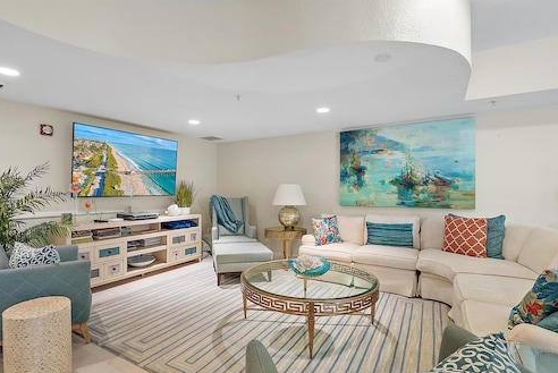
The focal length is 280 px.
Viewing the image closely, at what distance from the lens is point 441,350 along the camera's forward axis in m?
1.15

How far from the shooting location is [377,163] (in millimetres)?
4109

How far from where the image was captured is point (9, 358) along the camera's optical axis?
1.47 metres

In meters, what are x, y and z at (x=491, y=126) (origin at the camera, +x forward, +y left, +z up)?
(3.55, -2.51, 0.71)

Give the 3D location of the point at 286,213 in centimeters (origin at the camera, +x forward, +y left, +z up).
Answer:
(435, -9, -43)

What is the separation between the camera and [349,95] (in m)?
2.86

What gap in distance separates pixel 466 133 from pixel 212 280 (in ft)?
12.1

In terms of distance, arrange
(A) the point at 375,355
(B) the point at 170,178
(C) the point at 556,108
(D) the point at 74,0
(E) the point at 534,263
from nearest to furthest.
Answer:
(D) the point at 74,0
(A) the point at 375,355
(E) the point at 534,263
(C) the point at 556,108
(B) the point at 170,178

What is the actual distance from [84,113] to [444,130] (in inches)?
181

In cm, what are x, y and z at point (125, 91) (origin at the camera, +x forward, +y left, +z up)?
(260, 147, 91)

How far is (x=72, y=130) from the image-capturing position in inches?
132

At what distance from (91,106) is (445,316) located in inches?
167

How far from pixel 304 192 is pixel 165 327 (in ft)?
9.67

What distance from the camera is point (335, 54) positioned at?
1.87 meters

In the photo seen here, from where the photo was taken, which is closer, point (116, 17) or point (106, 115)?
point (116, 17)

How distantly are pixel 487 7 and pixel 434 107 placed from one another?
4.56 ft

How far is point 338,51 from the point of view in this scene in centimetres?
182

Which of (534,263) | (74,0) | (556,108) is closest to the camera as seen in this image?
(74,0)

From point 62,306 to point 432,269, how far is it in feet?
10.6

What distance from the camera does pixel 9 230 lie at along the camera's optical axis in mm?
2342

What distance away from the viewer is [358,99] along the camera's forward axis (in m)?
2.98

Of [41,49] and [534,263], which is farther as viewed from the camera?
[534,263]

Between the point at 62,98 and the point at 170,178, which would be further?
the point at 170,178
